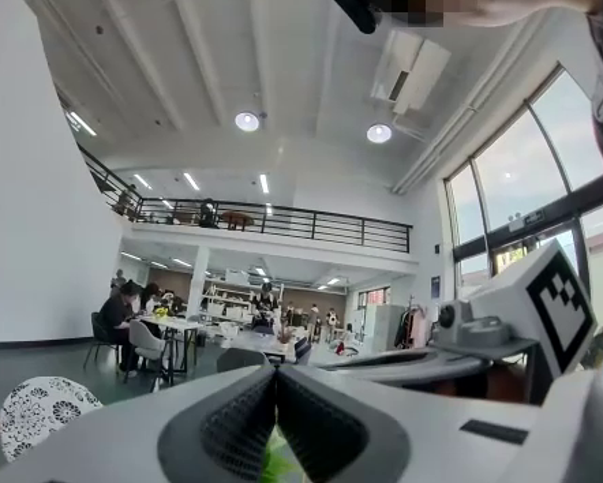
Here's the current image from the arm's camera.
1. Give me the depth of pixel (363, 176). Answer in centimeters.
~588 centimeters.
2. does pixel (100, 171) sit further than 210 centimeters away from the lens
Yes.
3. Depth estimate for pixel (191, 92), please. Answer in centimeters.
~460 centimeters.
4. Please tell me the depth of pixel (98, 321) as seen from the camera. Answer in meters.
~1.63 meters.
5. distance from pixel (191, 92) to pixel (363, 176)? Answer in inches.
~212 inches.
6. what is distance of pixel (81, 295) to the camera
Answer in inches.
~78 inches.
